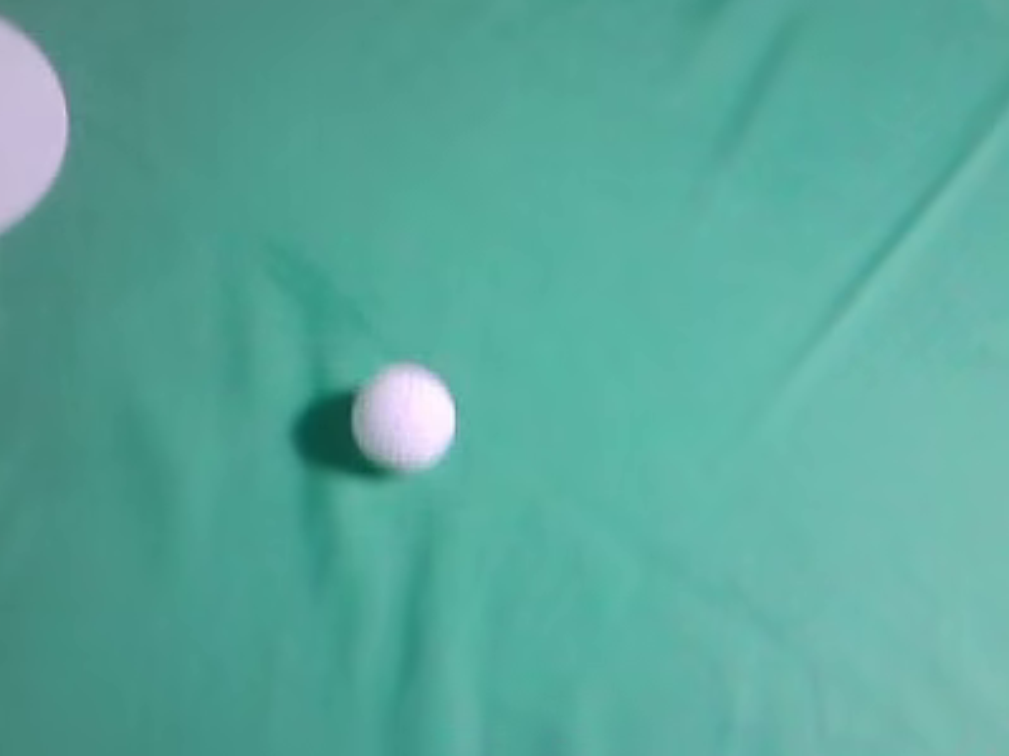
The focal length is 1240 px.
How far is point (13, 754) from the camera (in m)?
0.463
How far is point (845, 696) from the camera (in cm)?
47.2
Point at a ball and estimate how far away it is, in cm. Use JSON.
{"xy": [400, 408], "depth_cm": 47.3}
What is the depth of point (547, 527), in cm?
49.7
